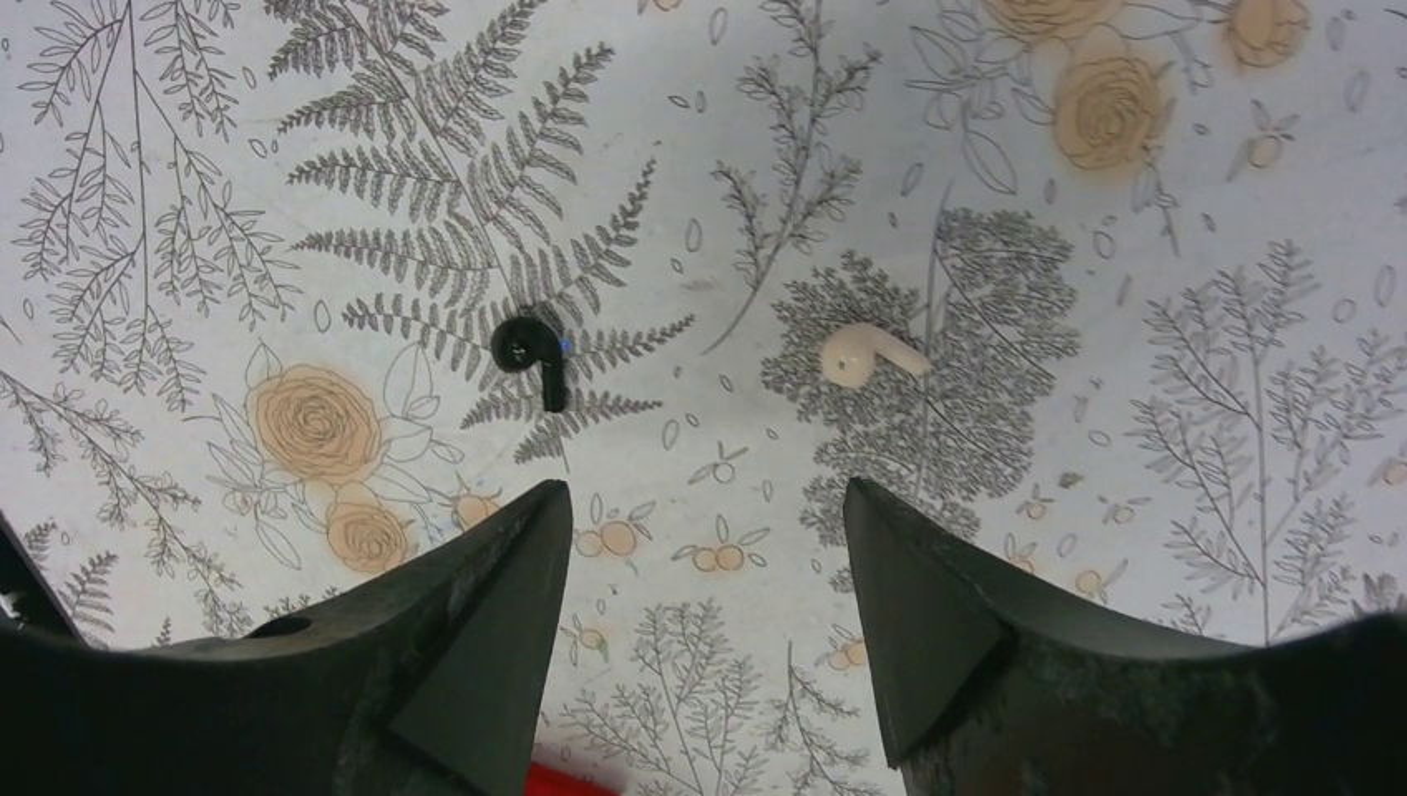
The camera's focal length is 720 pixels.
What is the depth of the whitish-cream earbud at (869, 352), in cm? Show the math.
Real size ≈ 2.5 cm
Opposite edges: (822, 361), (908, 345)
Size in pixels = sqrt((908 - 822)^2 + (361 - 345)^2) = 87 px
Depth = focal length * real size / size in pixels = 720 * 2.5 / 87 = 20.7 cm
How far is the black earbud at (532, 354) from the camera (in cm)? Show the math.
Real size ≈ 2.5 cm
Opposite edges: (501, 324), (564, 385)
Size in pixels = sqrt((564 - 501)^2 + (385 - 324)^2) = 88 px
Depth = focal length * real size / size in pixels = 720 * 2.5 / 88 = 20.5 cm
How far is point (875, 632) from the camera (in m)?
0.12
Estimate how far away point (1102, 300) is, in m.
0.20
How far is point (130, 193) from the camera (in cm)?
19.1
